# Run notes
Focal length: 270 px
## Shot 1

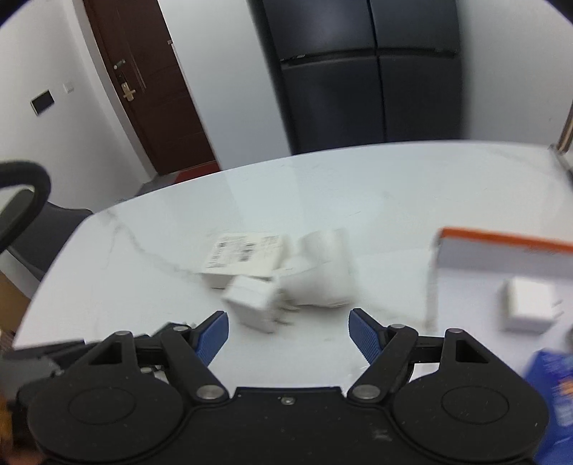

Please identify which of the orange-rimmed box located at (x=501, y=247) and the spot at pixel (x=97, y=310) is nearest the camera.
The orange-rimmed box located at (x=501, y=247).
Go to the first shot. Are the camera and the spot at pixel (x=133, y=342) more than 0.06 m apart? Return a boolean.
True
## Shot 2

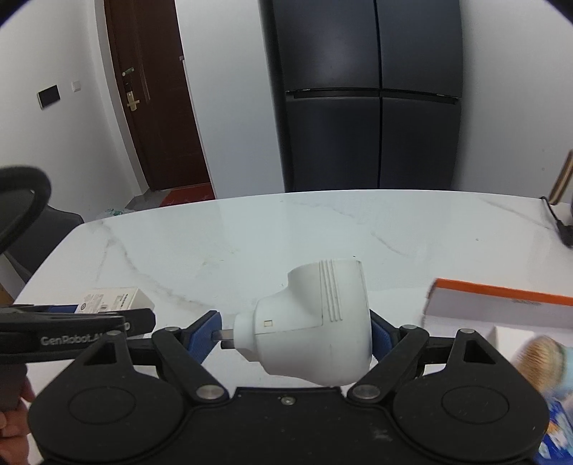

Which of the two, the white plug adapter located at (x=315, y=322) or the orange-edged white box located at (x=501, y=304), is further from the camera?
The orange-edged white box.
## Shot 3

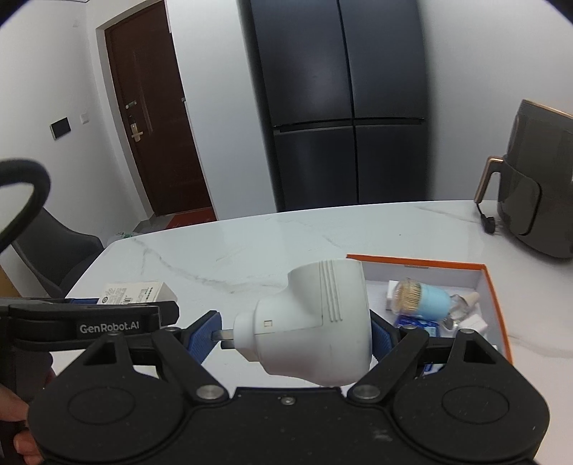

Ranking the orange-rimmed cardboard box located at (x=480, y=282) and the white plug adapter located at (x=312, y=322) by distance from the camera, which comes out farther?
The orange-rimmed cardboard box.
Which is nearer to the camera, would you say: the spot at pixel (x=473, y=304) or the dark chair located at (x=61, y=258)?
The spot at pixel (x=473, y=304).
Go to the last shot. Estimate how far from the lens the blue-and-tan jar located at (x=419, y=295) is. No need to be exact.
About 0.28 m.
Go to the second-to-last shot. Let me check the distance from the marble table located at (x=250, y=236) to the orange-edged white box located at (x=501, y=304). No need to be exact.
About 0.31 m.
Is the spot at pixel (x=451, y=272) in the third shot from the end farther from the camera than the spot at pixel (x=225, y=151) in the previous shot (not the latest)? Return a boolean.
False
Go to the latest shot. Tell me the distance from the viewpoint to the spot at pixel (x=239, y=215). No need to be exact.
About 1.44 m.
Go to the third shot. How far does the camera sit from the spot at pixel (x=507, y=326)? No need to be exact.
About 0.28 m.
